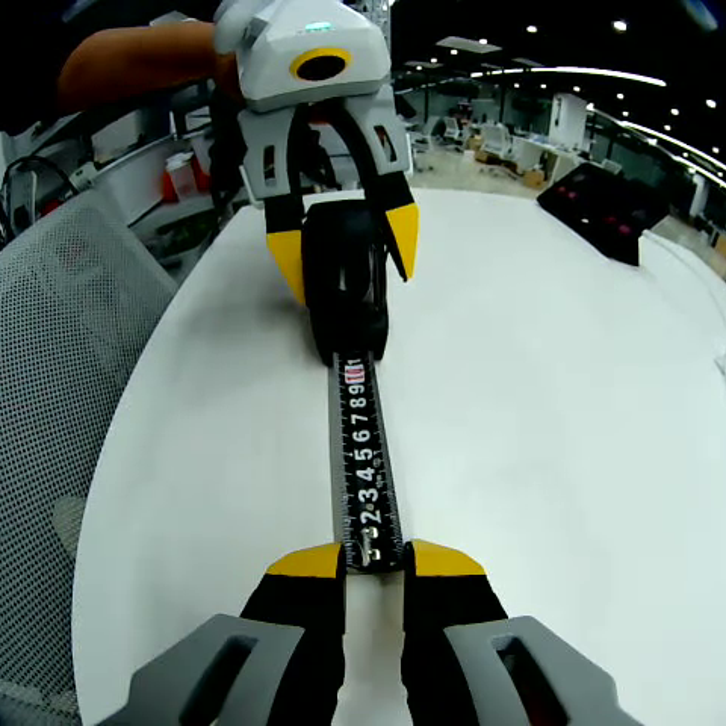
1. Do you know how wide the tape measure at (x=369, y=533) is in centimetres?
2.5
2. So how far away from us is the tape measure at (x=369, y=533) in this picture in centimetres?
11.5
